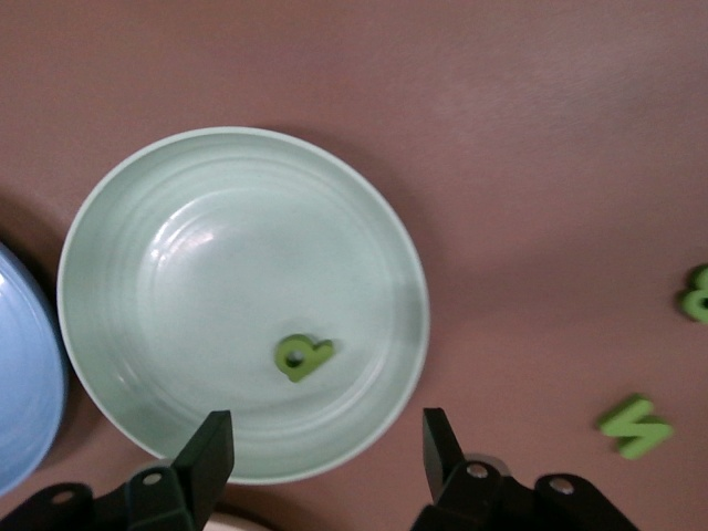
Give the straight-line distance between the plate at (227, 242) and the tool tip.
about 124 mm
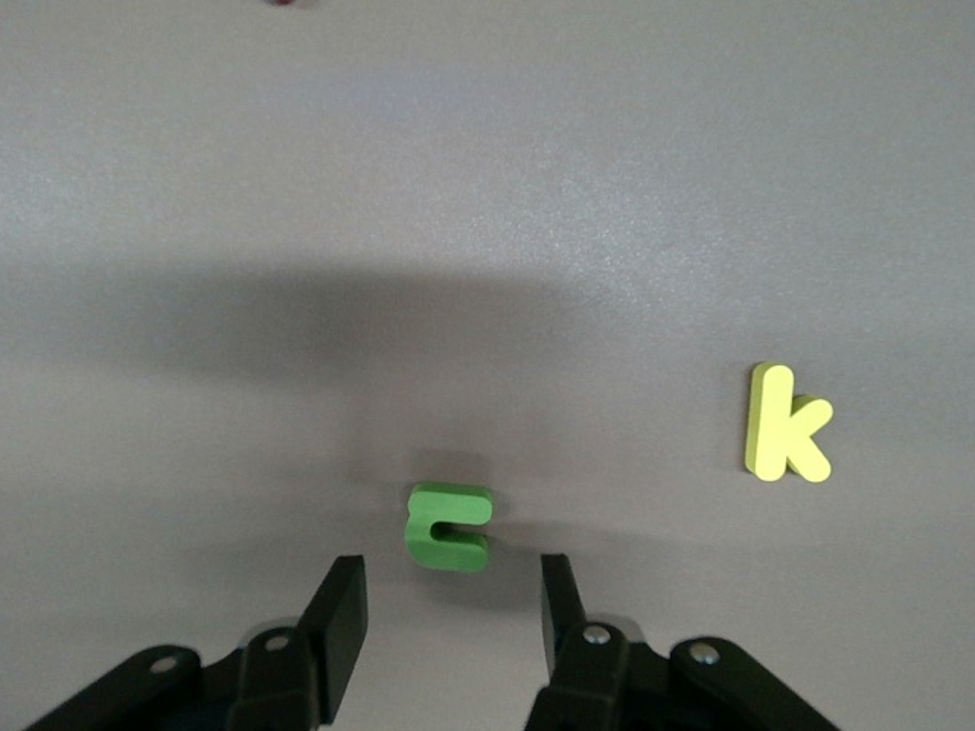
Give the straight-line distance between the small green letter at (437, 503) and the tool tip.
about 22 mm
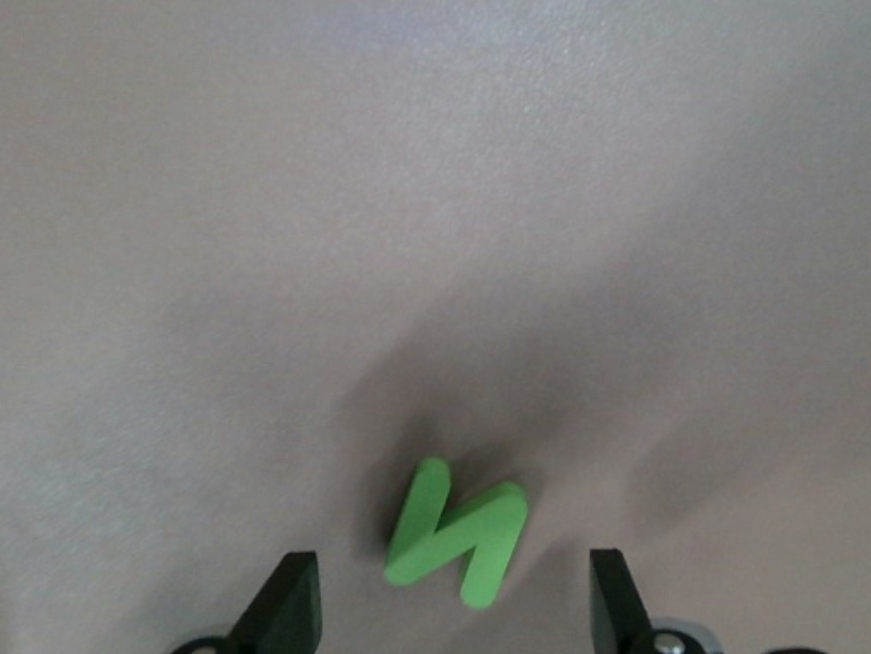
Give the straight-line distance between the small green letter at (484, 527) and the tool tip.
about 13 mm
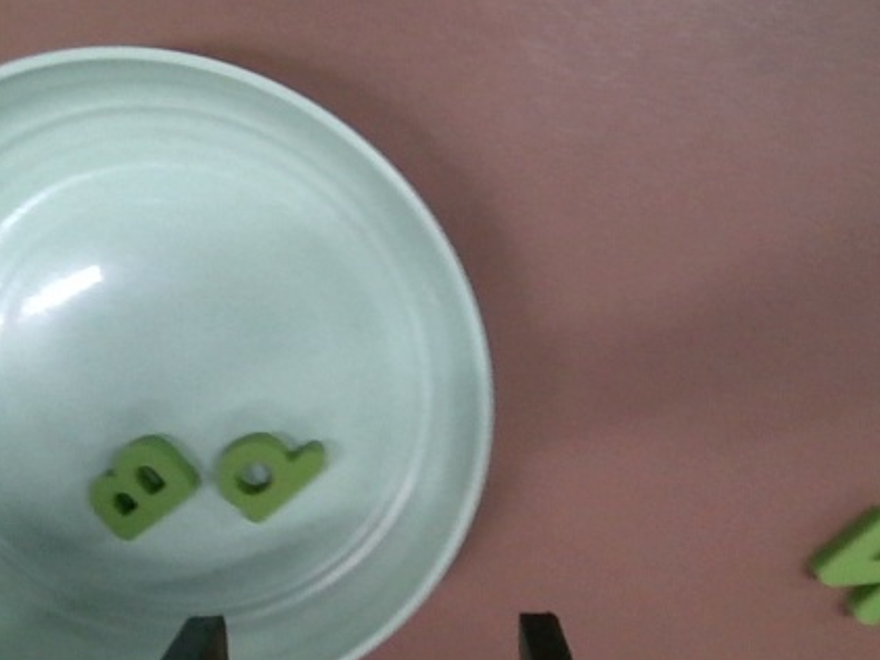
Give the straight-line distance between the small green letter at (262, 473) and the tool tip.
about 104 mm
